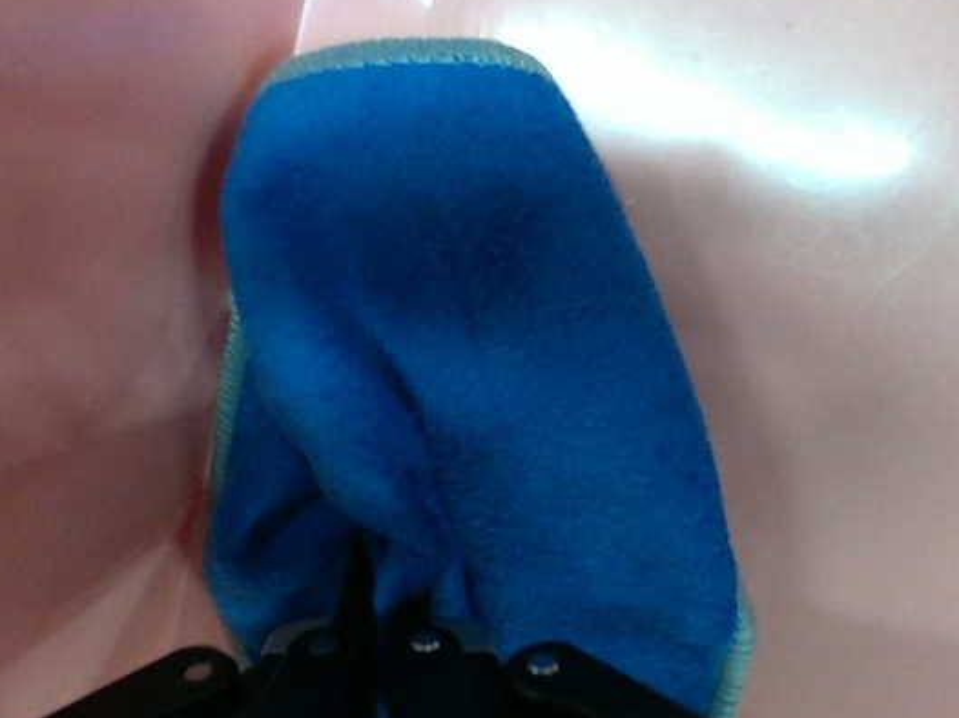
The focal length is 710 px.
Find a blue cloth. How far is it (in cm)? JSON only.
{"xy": [473, 381], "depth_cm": 13.6}
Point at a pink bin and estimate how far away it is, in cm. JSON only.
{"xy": [801, 106], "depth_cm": 13.5}
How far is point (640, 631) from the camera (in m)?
0.135
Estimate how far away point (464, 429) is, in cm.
13.6
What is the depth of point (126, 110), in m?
0.116
